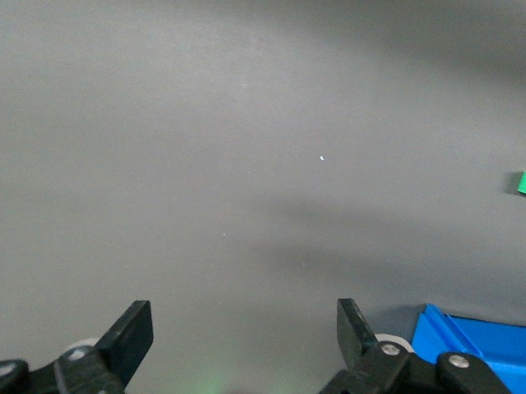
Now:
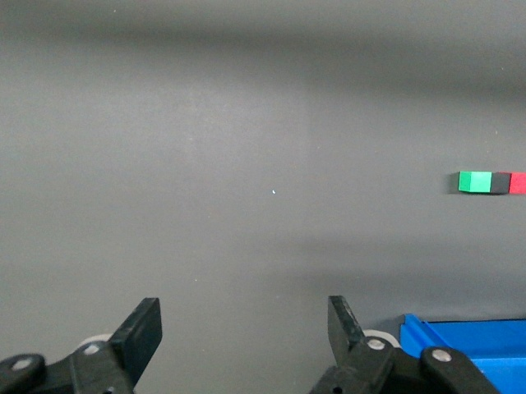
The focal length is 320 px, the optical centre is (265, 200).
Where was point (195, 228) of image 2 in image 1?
[232, 182]
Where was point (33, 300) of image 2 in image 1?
[58, 225]
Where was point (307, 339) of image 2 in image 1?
[325, 310]
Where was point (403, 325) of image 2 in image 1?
[422, 314]
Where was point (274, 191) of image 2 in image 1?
[322, 158]
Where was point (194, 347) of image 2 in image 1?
[212, 298]
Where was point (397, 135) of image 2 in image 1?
[467, 120]
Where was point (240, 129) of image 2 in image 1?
[300, 83]
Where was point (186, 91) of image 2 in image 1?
[249, 30]
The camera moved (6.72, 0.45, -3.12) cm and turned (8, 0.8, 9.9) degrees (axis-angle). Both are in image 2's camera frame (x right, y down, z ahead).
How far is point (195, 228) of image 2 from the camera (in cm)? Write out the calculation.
Match in image 1: (232, 182)
Lens distortion: small
Corrected for the turn = (232, 182) rotated by (-8, -0.8, -9.9) degrees = (229, 233)
Disparity in x = 229 − 195 = 34 px
Pixels from centre = 229 − 265 = -36 px
Depth = (focal length × move right − pixels from centre × move ahead) ÷ disparity = (320 × 6.72 − (-36) × (-3.12)) ÷ 34 = (2150.4 − 112.32) ÷ 34 = 2038.08 ÷ 34 = 59.9 cm
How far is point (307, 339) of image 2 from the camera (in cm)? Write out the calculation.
Match in image 1: (325, 310)
Lens distortion: small
Corrected for the turn = (325, 310) rotated by (-8, -0.8, -9.9) degrees = (347, 350)
Disparity in x = 347 − 307 = 40 px
Pixels from centre = 347 − 265 = 82 px
Depth = (focal length × move right − pixels from centre × move ahead) ÷ disparity = (320 × 6.72 − 82 × (-3.12)) ÷ 40 = (2150.4 − (-255.84)) ÷ 40 = 2406.24 ÷ 40 = 60.2 cm
